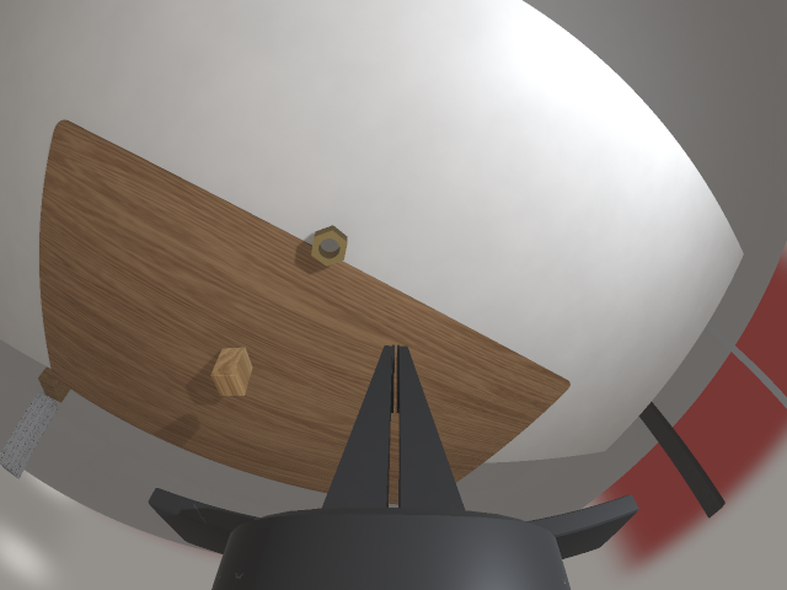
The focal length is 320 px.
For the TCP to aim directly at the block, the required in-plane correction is 0.147 m to the left and 0.082 m down.
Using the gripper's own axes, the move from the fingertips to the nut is 0.049 m to the left, 0.014 m up and 0.115 m forward.
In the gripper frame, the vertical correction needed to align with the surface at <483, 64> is 0.168 m up.
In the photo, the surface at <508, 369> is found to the right of the gripper.
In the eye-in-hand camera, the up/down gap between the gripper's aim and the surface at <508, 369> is 0.138 m down.
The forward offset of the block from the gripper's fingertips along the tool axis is 0.083 m.
